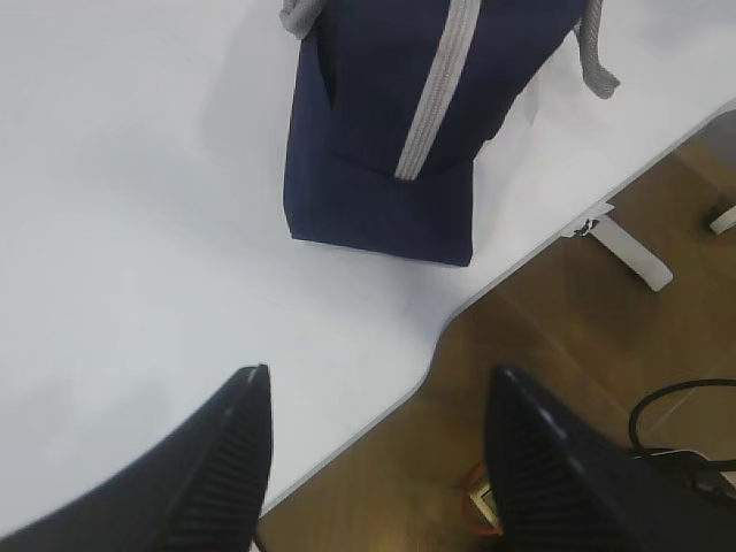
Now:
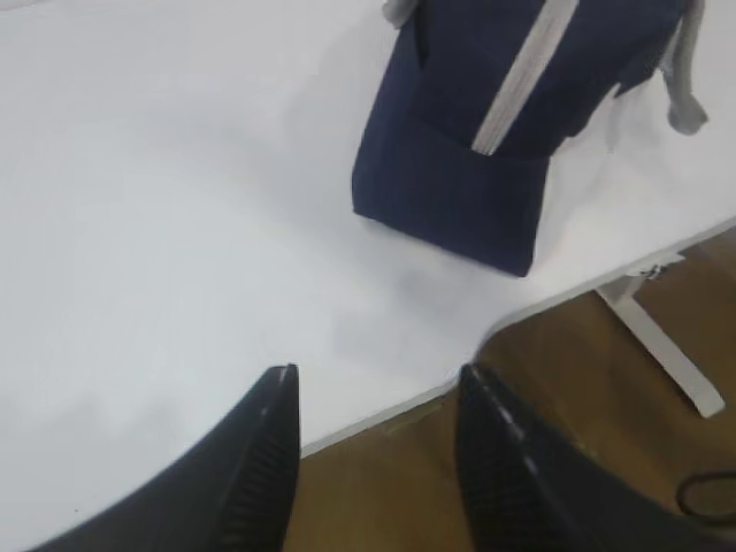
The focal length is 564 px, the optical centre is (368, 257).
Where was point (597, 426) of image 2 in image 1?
[560, 321]
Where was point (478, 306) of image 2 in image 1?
[430, 306]
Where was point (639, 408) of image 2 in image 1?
[596, 296]
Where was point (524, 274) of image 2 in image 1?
[468, 263]
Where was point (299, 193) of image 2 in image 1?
[234, 219]
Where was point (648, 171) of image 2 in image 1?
[570, 126]
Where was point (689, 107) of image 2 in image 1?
[600, 77]
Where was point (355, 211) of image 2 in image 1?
[293, 236]
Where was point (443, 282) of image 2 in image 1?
[393, 288]
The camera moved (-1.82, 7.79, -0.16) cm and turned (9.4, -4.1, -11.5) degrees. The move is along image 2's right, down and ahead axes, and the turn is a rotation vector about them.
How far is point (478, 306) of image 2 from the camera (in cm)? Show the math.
Match in image 1: (430, 306)
Lens distortion: small
Without the rotation = (430, 306) rotated by (-9.4, 4.1, 11.5) degrees = (453, 418)
Disparity in y = 418 − 306 = 112 px
Pixels from centre = 418 − 257 = 161 px
Depth = (focal length × move down − pixels from centre × move ahead) / disparity = (564 × 7.79 − 161 × (-0.16)) / 112 = (4393.56 − (-25.76)) / 112 = 4419.32 / 112 = 39.5 cm
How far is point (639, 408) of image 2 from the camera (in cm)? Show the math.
Match in image 1: (596, 296)
Lens distortion: small
Without the rotation = (596, 296) rotated by (-9.4, 4.1, 11.5) degrees = (630, 446)
Disparity in y = 446 − 408 = 38 px
Pixels from centre = 446 − 257 = 189 px
Depth = (focal length × move down − pixels from centre × move ahead) / disparity = (564 × 7.79 − 189 × (-0.16)) / 38 = (4393.56 − (-30.24)) / 38 = 4423.8 / 38 = 116.4 cm
